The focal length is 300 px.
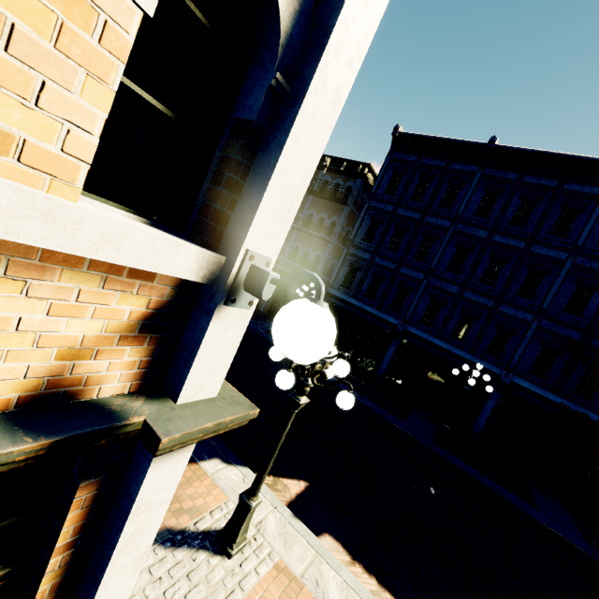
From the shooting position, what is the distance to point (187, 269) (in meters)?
1.42

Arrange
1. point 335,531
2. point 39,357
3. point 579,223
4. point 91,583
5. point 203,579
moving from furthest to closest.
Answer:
point 579,223, point 335,531, point 203,579, point 91,583, point 39,357

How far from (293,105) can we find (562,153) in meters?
17.2

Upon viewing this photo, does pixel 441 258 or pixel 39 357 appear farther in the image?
pixel 441 258

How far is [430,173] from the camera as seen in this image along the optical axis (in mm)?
16375

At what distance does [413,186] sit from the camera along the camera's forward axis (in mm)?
16906

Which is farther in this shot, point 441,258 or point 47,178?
point 441,258

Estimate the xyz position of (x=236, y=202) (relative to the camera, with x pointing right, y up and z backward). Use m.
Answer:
(-0.33, 0.51, -1.58)

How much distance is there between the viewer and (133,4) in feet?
3.12

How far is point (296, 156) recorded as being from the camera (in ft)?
5.12

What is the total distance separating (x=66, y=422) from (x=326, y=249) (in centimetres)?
1941

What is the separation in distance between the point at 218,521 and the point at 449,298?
14.2 metres

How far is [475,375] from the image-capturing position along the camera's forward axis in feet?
37.5

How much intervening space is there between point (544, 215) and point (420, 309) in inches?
266

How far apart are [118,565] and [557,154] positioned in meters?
18.6

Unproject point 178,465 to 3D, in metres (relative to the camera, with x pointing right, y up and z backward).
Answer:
(-0.76, -1.04, -1.88)

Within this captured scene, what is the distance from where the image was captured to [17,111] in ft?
2.80

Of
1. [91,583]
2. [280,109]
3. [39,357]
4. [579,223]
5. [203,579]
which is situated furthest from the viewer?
[579,223]

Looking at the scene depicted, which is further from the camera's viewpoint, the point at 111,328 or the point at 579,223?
the point at 579,223

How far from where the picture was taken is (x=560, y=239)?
13.3 metres

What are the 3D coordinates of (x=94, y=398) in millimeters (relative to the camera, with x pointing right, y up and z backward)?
(-967, -467, -1416)

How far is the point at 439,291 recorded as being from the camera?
1541 cm

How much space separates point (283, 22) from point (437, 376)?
1771 cm
